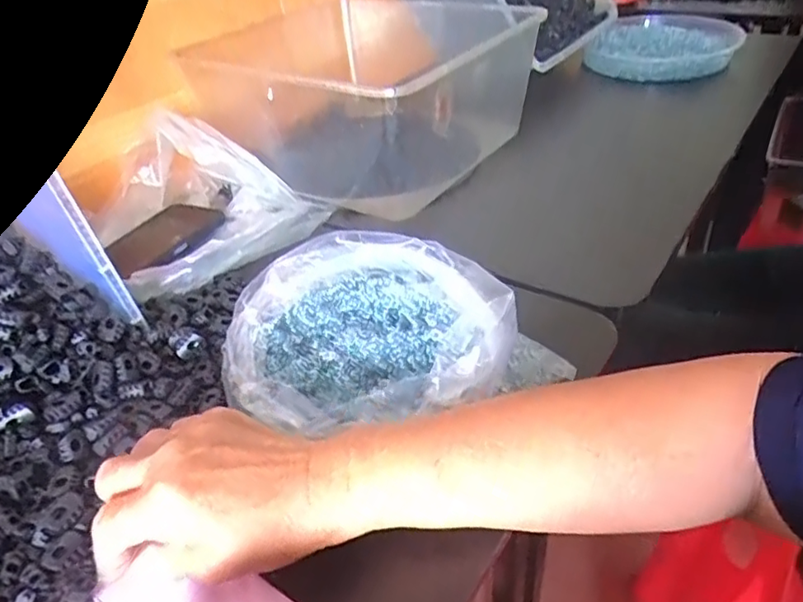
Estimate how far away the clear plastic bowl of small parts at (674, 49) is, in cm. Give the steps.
Edges: (586, 47), (740, 47)
True span ≈ 22.2 cm
Span in pixels = 740 - 586 = 154 px
Focal length ≈ 600 px
Depth = focal length * true span / span in pixels = 600 * 22.2 / 154 = 86.5 cm
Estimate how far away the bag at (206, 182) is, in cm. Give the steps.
Edges: (154, 118), (321, 225)
True span ≈ 18.8 cm
Span in pixels = sqrt((321 - 154)^2 + (225 - 118)^2) = 198 px
Depth = focal length * true span / span in pixels = 600 * 18.8 / 198 = 57.0 cm
